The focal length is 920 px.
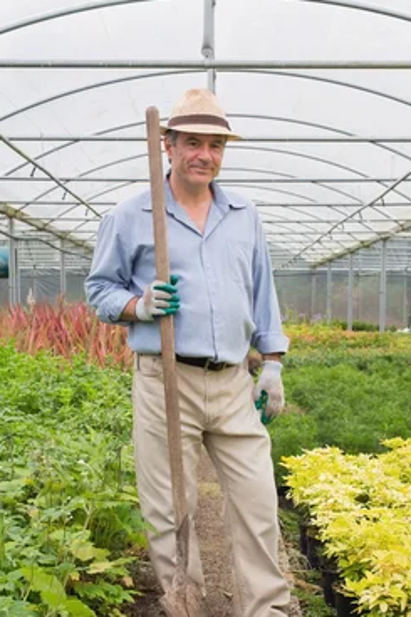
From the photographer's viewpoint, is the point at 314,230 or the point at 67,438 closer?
the point at 67,438

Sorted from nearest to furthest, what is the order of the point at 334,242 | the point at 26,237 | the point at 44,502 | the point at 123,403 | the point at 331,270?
the point at 44,502 < the point at 123,403 < the point at 26,237 < the point at 334,242 < the point at 331,270

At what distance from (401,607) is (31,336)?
19.2 ft

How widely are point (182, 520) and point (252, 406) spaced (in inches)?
20.5

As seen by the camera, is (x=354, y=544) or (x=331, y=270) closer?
(x=354, y=544)

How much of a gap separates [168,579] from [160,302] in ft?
2.95

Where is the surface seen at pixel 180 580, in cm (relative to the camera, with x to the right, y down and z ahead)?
(-8, 81, 272)

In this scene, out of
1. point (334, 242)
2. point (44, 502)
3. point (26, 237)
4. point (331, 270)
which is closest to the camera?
point (44, 502)

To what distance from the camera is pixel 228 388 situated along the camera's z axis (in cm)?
303

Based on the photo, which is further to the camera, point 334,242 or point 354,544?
point 334,242

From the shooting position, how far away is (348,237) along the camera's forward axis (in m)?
22.0

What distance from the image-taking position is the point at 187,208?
311 centimetres

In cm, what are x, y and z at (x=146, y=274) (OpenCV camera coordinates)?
(-20, -11, 309)

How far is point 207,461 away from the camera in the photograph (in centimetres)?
655

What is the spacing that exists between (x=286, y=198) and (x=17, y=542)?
15.6 metres

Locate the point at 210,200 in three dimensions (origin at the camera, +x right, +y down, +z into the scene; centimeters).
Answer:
(2, -37, 316)

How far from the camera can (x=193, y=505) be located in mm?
3055

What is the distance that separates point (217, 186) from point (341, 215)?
1516 centimetres

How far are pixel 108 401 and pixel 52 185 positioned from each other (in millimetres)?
10423

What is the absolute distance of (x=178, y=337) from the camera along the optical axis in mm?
2954

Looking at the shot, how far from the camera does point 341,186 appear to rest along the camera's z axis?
15.9 m

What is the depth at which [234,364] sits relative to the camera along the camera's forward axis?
305 cm

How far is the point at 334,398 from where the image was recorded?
839cm
